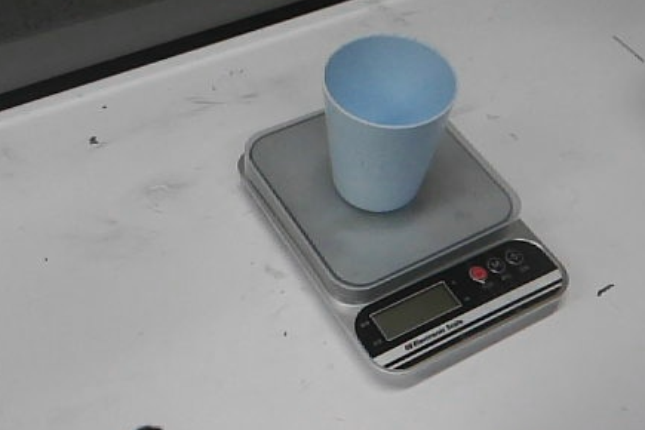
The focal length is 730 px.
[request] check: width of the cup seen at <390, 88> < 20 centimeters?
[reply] Yes.
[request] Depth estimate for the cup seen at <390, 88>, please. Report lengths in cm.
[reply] Approx. 43.3 centimeters.
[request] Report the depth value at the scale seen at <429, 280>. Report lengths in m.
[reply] Approx. 0.452 meters.
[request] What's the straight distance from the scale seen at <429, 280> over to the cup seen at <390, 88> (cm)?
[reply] Approx. 11.8 centimeters.
